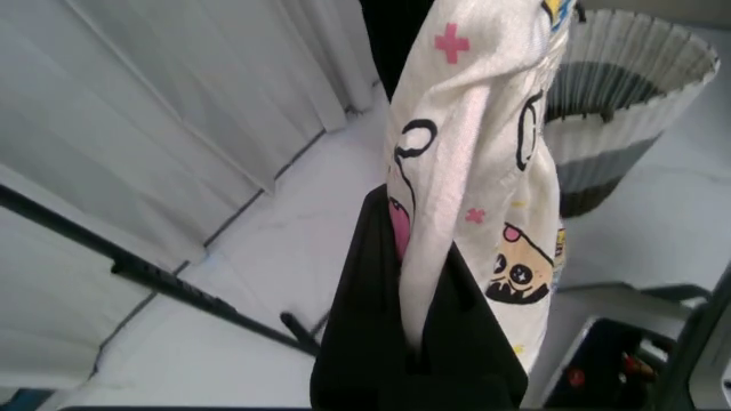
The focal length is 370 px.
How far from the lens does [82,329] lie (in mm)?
1347

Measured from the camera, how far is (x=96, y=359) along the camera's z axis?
54.61 inches

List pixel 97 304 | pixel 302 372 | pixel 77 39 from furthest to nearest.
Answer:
pixel 97 304, pixel 302 372, pixel 77 39

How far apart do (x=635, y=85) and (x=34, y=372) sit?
1.96 meters

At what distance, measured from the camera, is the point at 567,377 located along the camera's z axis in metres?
0.72

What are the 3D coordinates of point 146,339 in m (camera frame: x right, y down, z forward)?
(-0.808, 0.491, 1.380)

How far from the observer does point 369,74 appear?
5.278 feet

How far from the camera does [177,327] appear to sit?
1371mm

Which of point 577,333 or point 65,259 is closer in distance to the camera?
point 577,333

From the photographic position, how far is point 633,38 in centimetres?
87.1

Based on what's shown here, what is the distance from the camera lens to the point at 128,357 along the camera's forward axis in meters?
1.36

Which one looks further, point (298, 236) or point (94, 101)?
point (298, 236)

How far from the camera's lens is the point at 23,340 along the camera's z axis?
1182 mm

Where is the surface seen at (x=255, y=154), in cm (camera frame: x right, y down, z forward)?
(-42.6, -21.3, 147.2)

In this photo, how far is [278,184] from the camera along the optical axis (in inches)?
62.91

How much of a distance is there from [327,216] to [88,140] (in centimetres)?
78.7

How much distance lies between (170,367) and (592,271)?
1.39 m

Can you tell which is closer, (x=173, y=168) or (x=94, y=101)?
(x=94, y=101)

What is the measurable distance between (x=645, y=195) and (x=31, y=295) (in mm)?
1897

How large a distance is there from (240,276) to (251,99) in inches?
26.31

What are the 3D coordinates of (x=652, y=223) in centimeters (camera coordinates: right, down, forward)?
(81.7, 4.1, 103.7)

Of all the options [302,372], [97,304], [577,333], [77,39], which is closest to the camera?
[577,333]

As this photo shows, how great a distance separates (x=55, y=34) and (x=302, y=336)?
1.03m
